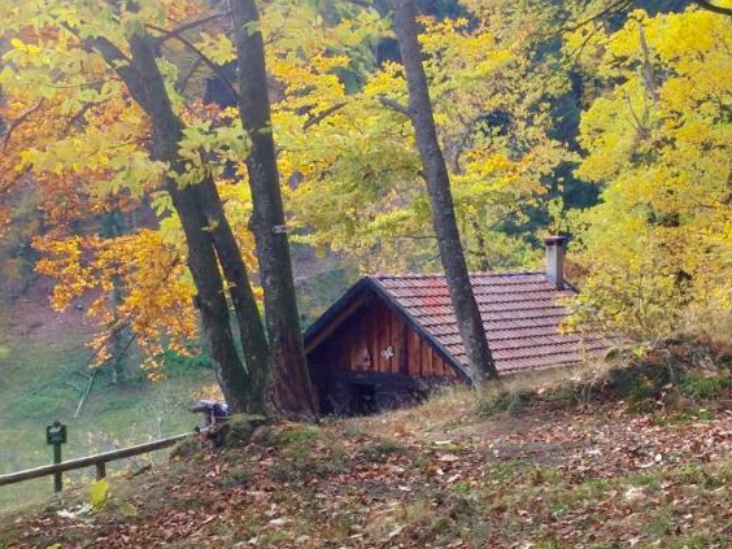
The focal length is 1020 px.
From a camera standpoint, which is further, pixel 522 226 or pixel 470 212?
pixel 522 226

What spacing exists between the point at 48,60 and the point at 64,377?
34.6 meters

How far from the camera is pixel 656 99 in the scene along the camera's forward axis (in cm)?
2393

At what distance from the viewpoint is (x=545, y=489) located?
6.97m

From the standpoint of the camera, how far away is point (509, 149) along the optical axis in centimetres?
3118

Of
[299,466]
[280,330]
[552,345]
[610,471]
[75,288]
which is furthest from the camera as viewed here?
[75,288]

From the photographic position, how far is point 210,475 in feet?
28.9

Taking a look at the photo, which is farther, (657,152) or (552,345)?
(657,152)

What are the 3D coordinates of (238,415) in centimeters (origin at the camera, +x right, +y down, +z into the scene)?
(-117, 131, 956)

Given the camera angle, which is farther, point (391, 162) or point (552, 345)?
point (552, 345)

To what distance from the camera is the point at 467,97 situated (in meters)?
26.1

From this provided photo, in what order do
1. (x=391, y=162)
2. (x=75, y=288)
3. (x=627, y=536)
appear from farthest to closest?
(x=75, y=288), (x=391, y=162), (x=627, y=536)

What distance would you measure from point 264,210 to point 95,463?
389cm

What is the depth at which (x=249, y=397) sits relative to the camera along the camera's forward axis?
423 inches

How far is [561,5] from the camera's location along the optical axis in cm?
1408

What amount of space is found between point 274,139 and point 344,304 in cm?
908

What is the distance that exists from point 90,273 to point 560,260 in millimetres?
10345

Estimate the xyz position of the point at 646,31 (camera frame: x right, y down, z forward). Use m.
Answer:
(6.27, -5.41, 22.38)

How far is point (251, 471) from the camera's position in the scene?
343 inches

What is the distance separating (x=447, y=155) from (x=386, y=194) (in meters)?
15.6

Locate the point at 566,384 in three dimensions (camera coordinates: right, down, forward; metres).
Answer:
(2.02, 1.11, 10.17)

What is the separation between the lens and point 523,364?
1826cm

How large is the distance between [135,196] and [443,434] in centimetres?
376
